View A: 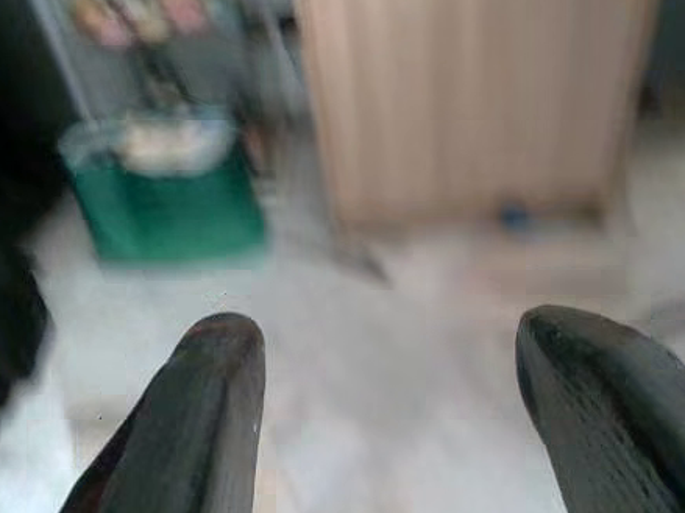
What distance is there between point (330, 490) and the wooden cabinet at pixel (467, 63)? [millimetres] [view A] 733 millimeters
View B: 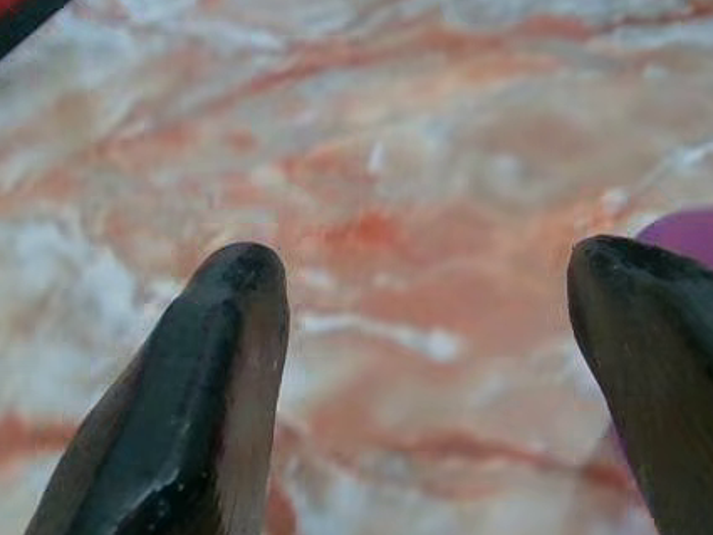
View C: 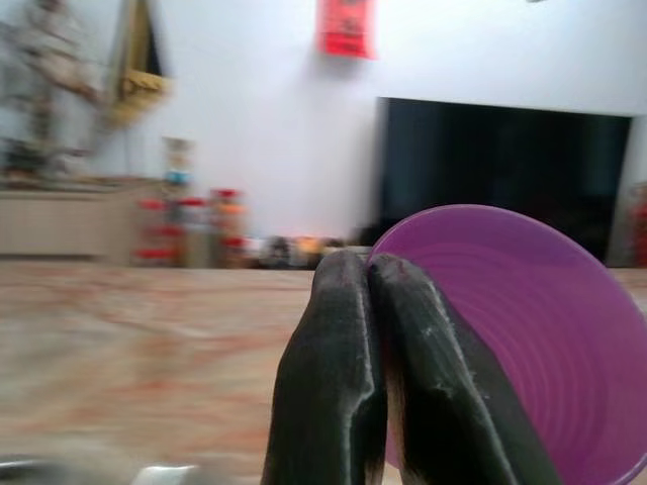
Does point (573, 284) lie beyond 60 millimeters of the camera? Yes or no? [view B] yes
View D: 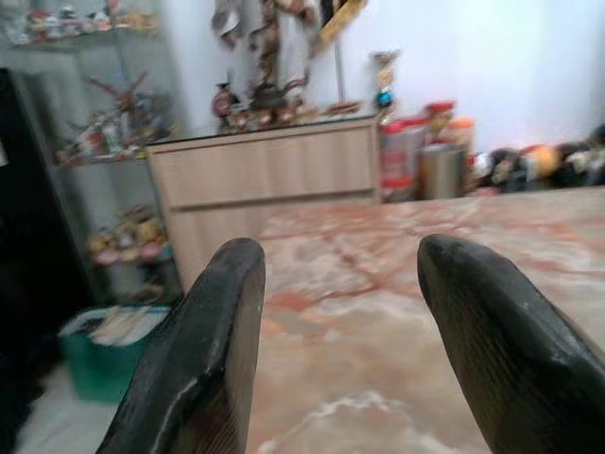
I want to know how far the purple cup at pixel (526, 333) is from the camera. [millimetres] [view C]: 133 millimeters
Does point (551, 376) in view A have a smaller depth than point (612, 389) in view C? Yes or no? yes
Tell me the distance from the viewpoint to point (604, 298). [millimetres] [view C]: 121 millimeters
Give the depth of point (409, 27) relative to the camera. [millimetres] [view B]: 527 millimeters
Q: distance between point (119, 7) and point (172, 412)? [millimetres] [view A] 1427 millimeters
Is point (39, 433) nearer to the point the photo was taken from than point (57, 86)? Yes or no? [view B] yes
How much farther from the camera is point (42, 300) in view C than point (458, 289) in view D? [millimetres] 707 millimeters
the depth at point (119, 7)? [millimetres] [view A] 1316 millimeters
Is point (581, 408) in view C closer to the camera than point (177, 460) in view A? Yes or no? no
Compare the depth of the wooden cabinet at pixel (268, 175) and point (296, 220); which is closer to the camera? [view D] point (296, 220)
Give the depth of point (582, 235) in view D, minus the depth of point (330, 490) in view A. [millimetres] -376 millimeters
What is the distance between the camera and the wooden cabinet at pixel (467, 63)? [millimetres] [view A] 1087 millimeters
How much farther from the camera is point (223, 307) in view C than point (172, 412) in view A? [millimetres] 704 millimeters
